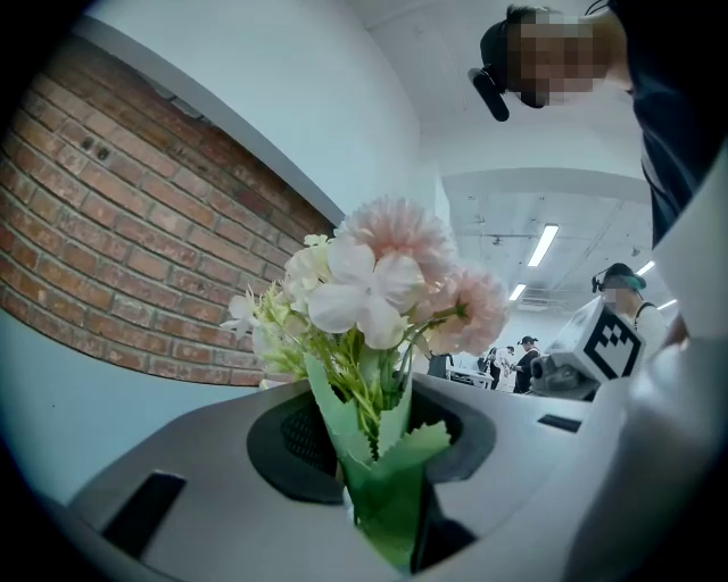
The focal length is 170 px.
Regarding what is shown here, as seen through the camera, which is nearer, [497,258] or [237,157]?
[237,157]

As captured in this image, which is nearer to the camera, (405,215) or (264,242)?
(405,215)

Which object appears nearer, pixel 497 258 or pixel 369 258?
pixel 369 258

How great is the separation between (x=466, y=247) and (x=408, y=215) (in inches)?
144.36

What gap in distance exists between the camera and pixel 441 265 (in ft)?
0.29

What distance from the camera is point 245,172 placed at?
0.41 meters

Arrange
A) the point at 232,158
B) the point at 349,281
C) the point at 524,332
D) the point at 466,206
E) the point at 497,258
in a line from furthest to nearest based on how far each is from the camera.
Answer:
1. the point at 524,332
2. the point at 497,258
3. the point at 466,206
4. the point at 232,158
5. the point at 349,281

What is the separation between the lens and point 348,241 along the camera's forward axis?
89 mm

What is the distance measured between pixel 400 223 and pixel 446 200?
128.3cm

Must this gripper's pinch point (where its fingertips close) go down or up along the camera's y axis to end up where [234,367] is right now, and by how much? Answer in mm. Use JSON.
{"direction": "down", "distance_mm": 192}

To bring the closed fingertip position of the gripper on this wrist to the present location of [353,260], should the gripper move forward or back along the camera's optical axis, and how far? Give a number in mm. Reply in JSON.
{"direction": "back", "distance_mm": 23}

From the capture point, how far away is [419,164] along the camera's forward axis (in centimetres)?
112.4

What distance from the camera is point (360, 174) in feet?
2.10

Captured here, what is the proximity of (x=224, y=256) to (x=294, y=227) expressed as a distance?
258mm

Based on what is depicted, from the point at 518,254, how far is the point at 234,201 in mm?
4171

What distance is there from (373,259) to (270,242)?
0.55 meters

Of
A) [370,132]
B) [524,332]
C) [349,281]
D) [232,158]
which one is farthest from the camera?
[524,332]

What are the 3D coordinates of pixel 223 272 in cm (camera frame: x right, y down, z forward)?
(-40.2, -4.4, 40.0)

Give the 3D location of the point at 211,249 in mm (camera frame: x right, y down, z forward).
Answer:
(-421, -104, 366)

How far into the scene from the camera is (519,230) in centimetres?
223.1

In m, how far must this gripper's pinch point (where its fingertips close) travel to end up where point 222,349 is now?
0.53

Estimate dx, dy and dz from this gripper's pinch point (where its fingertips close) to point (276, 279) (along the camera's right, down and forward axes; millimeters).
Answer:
(-311, -83, 431)

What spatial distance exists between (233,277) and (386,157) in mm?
918

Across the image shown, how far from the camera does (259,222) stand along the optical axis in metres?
0.47

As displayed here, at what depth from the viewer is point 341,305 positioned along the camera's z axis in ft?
0.27

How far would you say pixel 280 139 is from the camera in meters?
0.35

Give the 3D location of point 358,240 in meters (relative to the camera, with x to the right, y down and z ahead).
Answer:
(-0.004, -0.025, 0.090)
